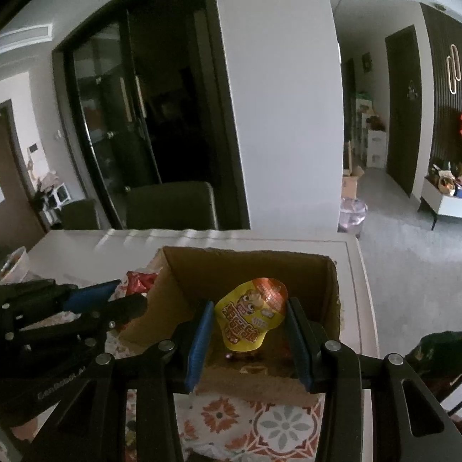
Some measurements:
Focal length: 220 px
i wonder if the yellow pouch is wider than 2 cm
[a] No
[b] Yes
[b] Yes
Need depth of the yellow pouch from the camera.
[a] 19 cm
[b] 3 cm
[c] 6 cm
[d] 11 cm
[d] 11 cm
